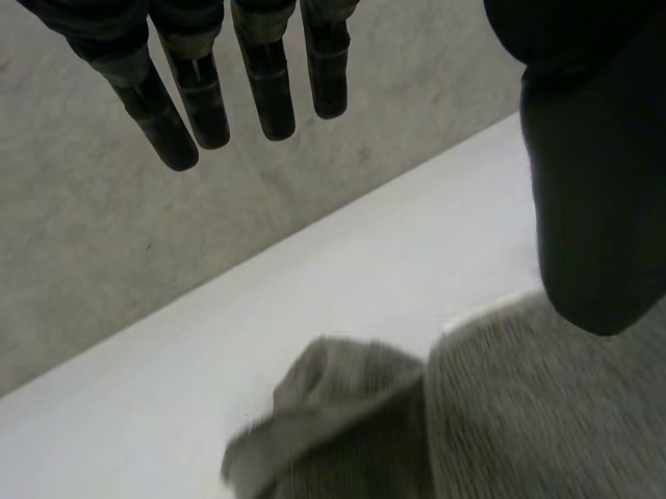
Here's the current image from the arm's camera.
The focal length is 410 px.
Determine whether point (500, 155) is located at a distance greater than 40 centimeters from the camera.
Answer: Yes.
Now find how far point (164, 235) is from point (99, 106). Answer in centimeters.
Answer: About 21.3 centimeters.
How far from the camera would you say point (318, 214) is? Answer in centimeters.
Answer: About 77.3 centimeters.
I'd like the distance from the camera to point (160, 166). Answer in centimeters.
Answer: About 64.9 centimeters.
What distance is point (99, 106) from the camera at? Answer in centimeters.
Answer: About 60.0 centimeters.
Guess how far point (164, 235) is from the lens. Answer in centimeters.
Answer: About 67.0 centimeters.
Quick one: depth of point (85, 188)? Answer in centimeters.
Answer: About 61.2 centimeters.
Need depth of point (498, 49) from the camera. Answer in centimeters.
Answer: About 87.5 centimeters.
